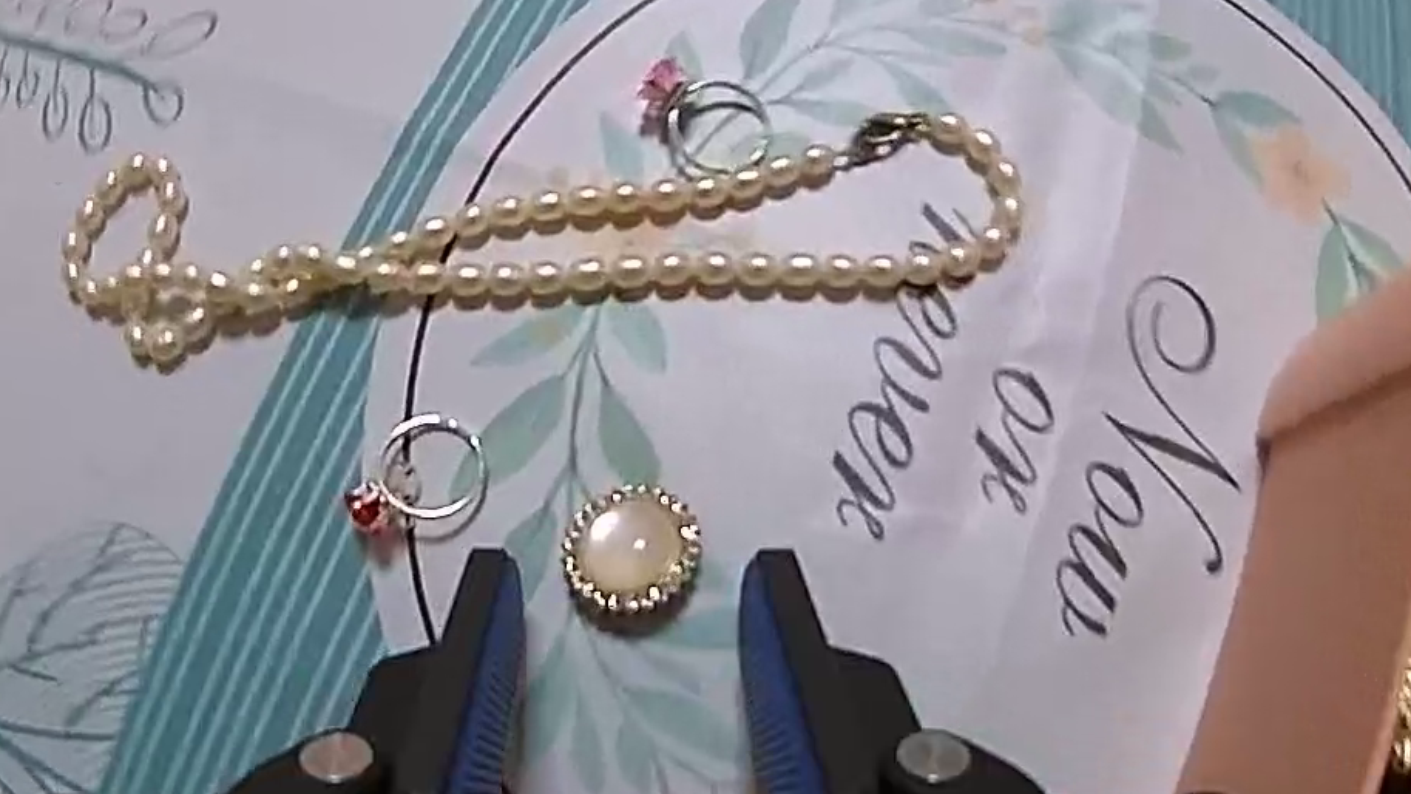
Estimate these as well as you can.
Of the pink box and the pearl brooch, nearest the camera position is the pink box.
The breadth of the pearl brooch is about 2 centimetres.
